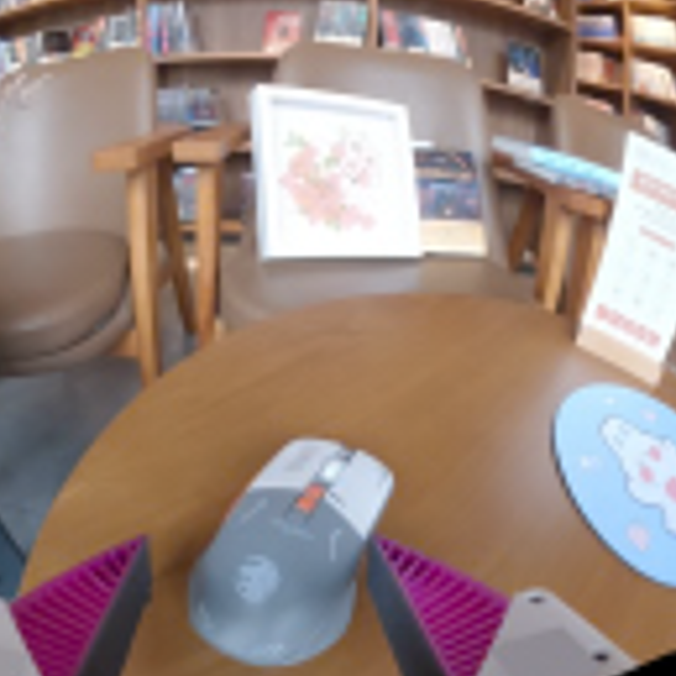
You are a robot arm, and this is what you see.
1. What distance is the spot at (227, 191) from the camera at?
Roughly 181.8 centimetres.
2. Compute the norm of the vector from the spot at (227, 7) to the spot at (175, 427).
Just about 196.8 centimetres.
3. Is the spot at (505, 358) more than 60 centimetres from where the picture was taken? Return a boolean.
False
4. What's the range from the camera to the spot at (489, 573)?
Maybe 20.4 centimetres.
